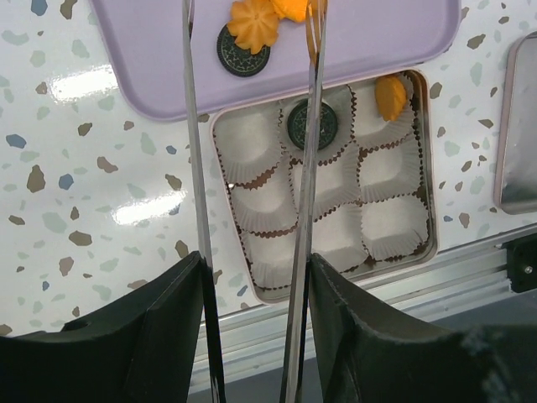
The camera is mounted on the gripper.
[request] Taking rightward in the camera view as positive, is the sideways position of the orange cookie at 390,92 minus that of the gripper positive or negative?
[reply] Positive.
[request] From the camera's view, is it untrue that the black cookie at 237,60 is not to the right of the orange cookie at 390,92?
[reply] No.
